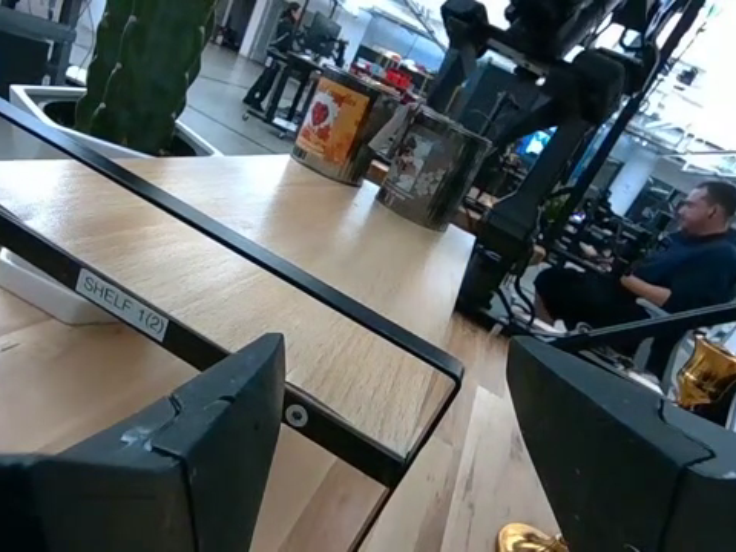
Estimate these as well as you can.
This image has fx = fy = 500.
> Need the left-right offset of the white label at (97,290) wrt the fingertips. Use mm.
98 mm left
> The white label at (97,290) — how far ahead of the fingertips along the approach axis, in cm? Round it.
approx. 6 cm
